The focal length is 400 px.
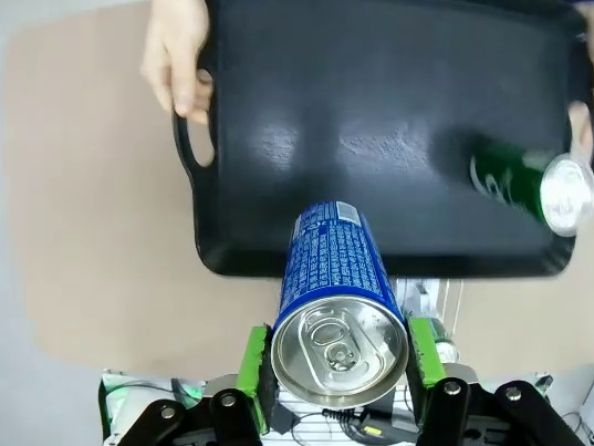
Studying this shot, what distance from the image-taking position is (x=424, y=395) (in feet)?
0.364

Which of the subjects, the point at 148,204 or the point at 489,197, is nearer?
the point at 489,197

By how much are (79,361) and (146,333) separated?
17.3 cm

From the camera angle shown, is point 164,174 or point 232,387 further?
point 164,174

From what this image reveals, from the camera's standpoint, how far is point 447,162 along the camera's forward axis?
1.164 feet

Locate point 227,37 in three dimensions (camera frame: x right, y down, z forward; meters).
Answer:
(-0.065, -0.171, 0.339)

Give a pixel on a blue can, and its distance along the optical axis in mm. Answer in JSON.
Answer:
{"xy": [332, 298], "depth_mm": 137}

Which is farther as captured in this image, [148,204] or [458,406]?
[148,204]

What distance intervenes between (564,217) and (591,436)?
2303 mm

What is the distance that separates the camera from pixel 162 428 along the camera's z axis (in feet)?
0.333

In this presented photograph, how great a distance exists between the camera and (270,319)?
0.598m

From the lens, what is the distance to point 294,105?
35.1cm

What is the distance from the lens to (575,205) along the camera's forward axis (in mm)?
232

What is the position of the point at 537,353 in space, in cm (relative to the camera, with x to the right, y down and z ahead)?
(43.6, 23.5, 61.0)

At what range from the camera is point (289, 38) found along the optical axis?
33.7 cm

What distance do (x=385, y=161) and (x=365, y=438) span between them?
28.18 inches

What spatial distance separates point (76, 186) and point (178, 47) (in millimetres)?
364

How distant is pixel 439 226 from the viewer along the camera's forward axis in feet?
1.215
